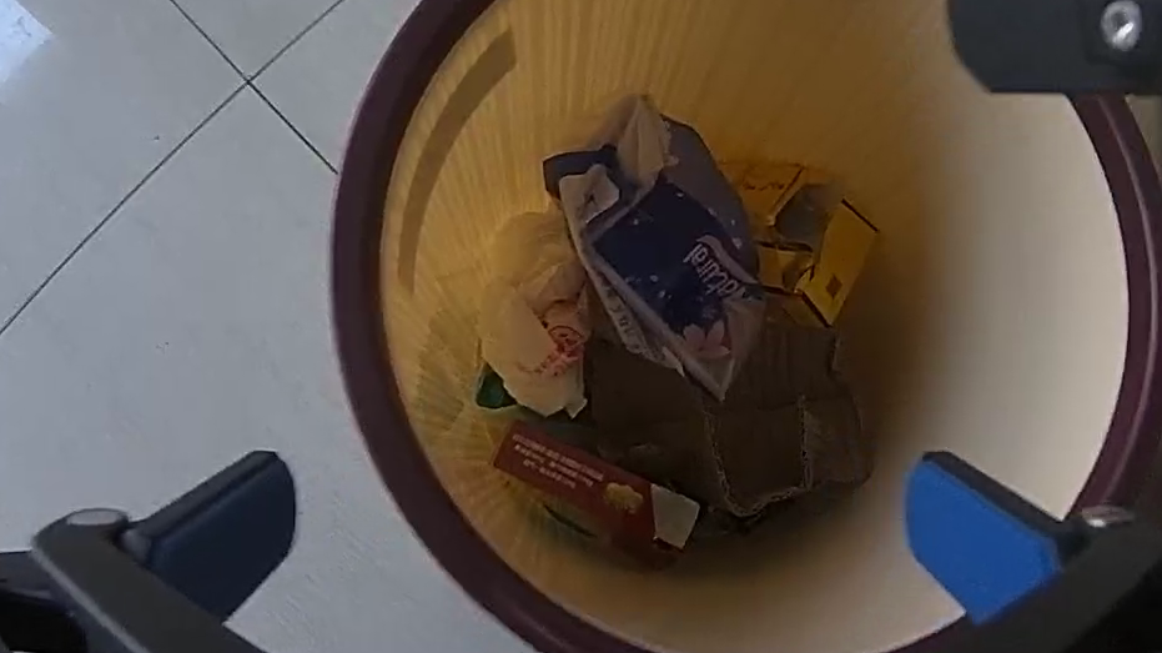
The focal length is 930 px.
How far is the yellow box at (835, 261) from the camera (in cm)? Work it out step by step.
True size: about 4.8 cm
Opposite edges: (812, 308), (861, 213)
Apparent size = sqrt((861 - 812)^2 + (308 - 213)^2) = 107 px
Distance from the camera = focal length * true size / apparent size = 930 * 4.8 / 107 = 41.7 cm
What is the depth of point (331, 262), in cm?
22.9
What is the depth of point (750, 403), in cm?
38.8
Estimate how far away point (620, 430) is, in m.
0.393
